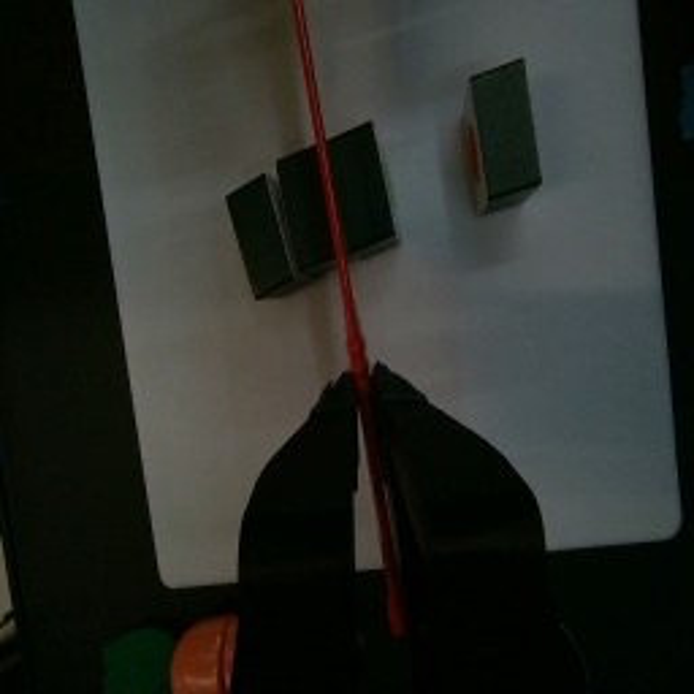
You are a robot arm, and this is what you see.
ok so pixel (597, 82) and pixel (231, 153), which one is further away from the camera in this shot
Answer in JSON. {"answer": "pixel (231, 153)"}
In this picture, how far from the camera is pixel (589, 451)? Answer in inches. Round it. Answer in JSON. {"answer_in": 8}
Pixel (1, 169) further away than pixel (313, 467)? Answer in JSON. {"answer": true}
